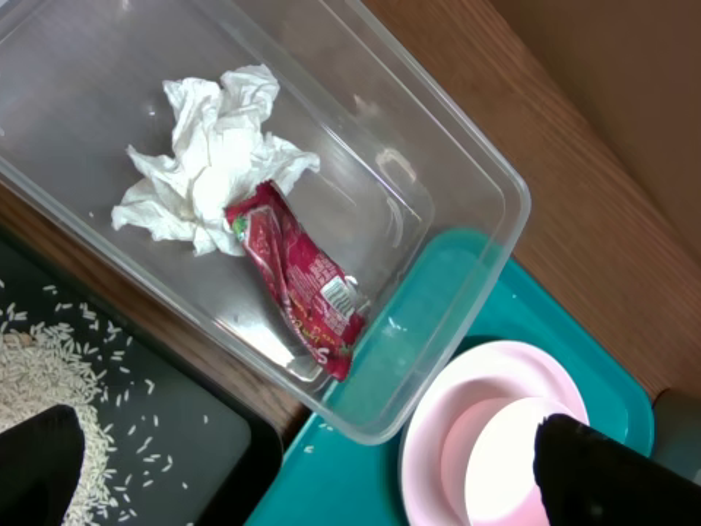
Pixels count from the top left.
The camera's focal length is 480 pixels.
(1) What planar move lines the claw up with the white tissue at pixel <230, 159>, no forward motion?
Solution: 0.047 m left, then 0.005 m up
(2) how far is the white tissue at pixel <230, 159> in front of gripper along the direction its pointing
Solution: 0.204 m
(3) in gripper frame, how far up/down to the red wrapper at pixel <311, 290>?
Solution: 0.083 m down
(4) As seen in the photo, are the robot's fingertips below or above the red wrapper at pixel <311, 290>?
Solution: below
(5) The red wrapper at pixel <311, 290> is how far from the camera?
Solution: 0.317 m
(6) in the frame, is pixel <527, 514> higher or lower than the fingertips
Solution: lower
